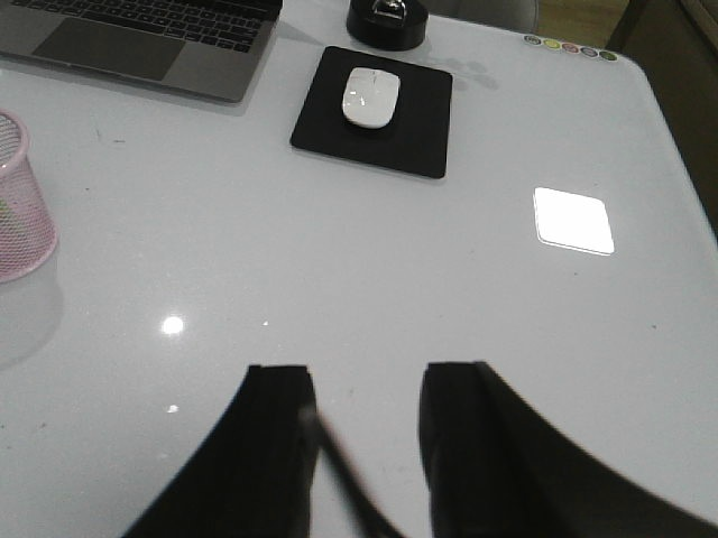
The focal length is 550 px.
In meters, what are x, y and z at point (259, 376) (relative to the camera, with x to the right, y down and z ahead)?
(-0.018, 0.023, 0.106)

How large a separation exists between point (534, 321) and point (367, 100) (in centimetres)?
29.6

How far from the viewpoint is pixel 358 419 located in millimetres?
389

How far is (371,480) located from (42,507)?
7.78 inches

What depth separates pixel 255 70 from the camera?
641 mm

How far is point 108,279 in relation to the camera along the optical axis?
1.411 ft

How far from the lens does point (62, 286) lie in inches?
16.54

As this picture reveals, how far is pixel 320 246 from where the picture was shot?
0.486 metres

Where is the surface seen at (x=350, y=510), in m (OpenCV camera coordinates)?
(-0.003, 0.160, 0.350)

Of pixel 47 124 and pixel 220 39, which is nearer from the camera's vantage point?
pixel 47 124

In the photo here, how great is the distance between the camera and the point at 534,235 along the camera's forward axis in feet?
1.762

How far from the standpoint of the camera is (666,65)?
53.38 inches

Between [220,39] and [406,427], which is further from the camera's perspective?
[220,39]

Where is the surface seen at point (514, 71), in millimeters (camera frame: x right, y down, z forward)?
(210, -244, 733)

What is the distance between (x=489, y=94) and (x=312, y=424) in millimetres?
653

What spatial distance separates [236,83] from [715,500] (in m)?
0.570

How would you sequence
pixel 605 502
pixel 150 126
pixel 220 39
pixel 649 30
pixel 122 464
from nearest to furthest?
pixel 605 502 → pixel 122 464 → pixel 150 126 → pixel 220 39 → pixel 649 30

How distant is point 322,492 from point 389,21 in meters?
0.571

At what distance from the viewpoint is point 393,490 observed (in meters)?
0.362

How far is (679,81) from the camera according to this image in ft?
4.233

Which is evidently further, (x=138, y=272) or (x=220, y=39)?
(x=220, y=39)

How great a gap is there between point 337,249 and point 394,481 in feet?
0.658

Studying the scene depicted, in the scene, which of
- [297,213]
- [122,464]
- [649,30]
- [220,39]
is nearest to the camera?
[122,464]
